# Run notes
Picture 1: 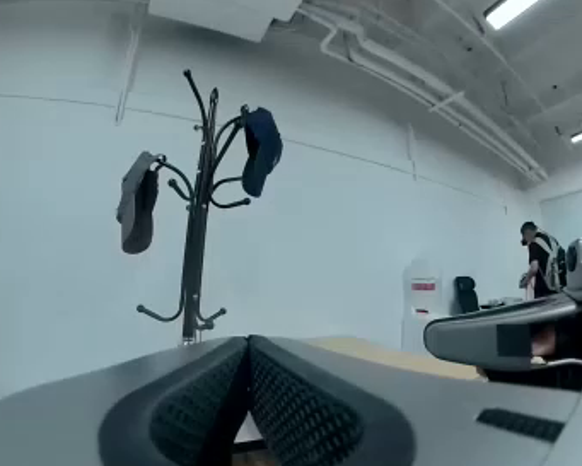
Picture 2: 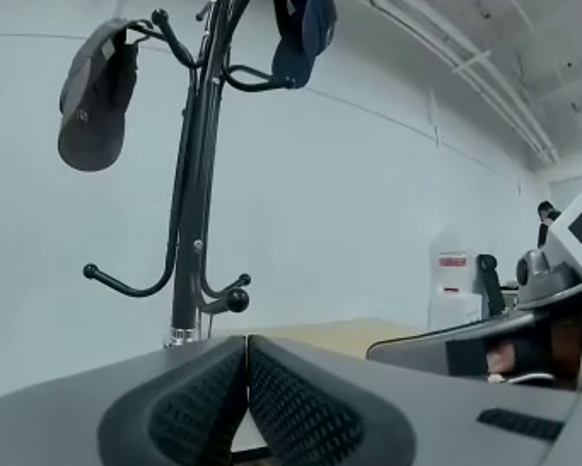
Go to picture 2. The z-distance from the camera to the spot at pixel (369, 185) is 1.77 m.
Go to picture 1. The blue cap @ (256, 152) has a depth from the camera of 0.73 m.
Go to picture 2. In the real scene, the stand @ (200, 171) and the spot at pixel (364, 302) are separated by 1.56 m, point to point.
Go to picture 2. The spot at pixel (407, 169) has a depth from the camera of 2.02 m.
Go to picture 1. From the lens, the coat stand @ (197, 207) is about 0.69 m away.
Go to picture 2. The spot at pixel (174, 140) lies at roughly 1.12 m from the camera.
